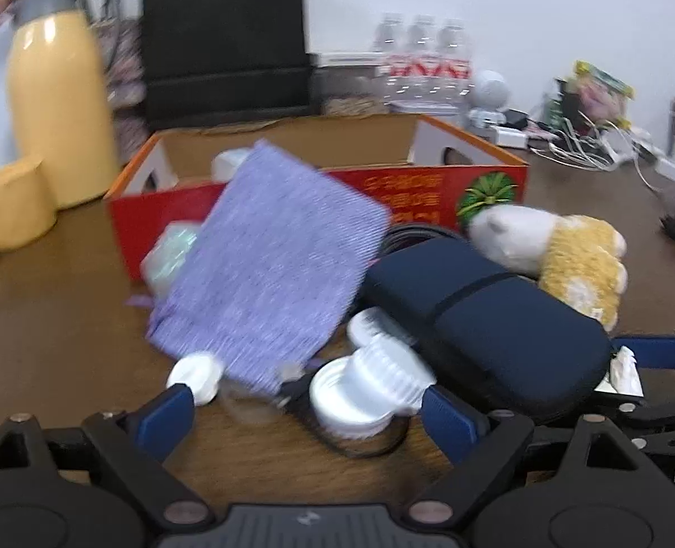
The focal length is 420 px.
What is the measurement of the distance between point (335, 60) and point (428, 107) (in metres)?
0.178

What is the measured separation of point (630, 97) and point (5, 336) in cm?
123.9

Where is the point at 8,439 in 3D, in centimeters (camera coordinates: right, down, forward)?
(-7.5, 3.8, 6.8)

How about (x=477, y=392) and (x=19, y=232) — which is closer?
(x=477, y=392)

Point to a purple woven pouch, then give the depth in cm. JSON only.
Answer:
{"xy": [276, 269], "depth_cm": 23.9}

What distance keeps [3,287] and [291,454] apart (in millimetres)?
313

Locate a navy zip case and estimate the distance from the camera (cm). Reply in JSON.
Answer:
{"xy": [483, 319], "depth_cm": 18.3}

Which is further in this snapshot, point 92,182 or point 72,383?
point 92,182

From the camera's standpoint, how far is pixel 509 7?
0.673m

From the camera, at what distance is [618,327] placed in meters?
0.248

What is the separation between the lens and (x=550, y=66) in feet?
2.465

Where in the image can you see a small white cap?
[196,377]

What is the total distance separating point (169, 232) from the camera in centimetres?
23.9

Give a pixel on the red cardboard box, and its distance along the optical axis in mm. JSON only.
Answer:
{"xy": [421, 189], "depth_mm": 302}

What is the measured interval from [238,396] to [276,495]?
5.5 centimetres

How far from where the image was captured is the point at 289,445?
176 mm

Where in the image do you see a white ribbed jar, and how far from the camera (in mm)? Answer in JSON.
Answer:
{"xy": [359, 386], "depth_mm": 181}

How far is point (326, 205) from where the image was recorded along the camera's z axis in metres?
0.253

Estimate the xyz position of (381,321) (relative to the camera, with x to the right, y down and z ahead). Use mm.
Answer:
(25, 26, 231)

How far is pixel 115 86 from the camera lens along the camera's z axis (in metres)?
0.514

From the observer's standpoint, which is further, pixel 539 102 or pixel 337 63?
pixel 539 102

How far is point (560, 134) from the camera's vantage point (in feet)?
2.493
